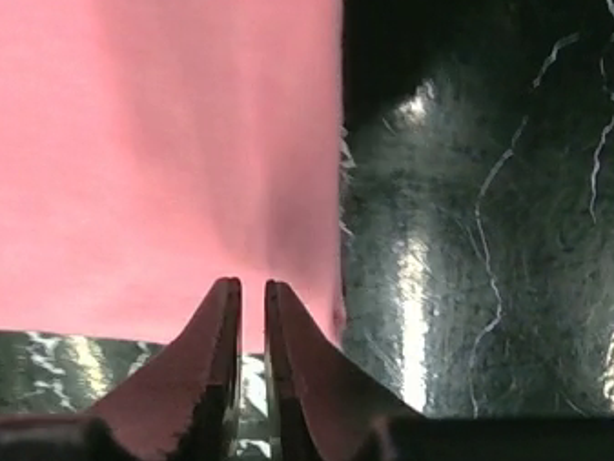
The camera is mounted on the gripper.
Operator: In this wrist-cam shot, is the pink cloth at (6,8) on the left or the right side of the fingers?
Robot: Left
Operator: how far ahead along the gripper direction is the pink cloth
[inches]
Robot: 1.6 in
